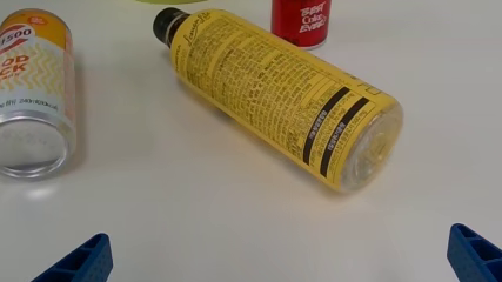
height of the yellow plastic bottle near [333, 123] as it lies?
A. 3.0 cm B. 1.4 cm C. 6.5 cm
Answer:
C
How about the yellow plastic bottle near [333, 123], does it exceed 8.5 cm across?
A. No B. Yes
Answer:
A
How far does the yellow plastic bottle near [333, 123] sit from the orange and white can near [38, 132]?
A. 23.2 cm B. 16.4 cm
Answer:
B
